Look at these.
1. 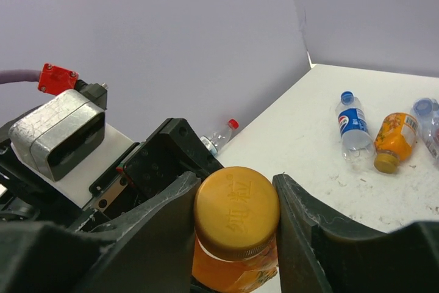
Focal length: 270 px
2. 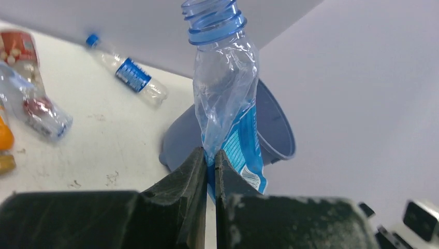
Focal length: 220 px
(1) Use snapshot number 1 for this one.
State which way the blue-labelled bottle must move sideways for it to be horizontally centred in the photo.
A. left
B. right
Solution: A. left
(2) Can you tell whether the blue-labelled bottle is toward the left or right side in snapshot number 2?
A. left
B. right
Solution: A. left
